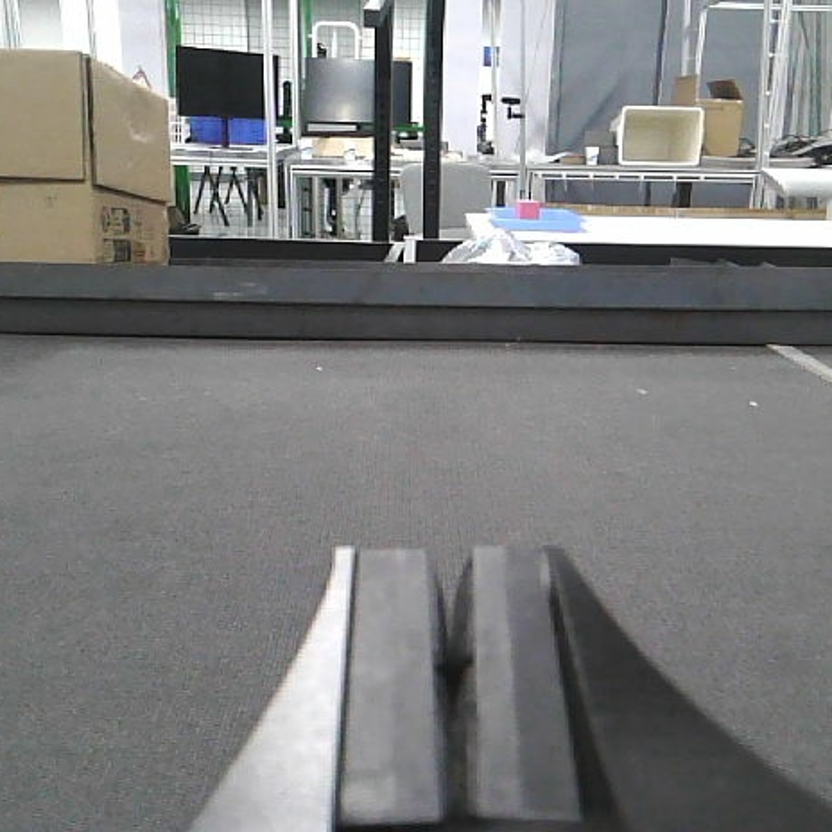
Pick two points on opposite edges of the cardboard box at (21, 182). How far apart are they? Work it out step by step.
Physical span ≈ 20.9 cm
Edges: (19, 259), (25, 51)
Apparent span = sqrt((25 - 19)^2 + (259 - 51)^2) = 208 px
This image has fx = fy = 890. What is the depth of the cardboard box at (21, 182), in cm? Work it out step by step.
Distance = focal length * physical span / apparent span = 890 * 20.9 / 208 = 89.4 cm
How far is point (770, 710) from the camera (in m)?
0.376
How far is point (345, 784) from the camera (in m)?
0.080
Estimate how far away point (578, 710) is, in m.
0.087
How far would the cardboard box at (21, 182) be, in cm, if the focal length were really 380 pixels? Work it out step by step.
Distance = focal length * physical span / apparent span = 380 * 20.9 / 208 = 38.2 cm
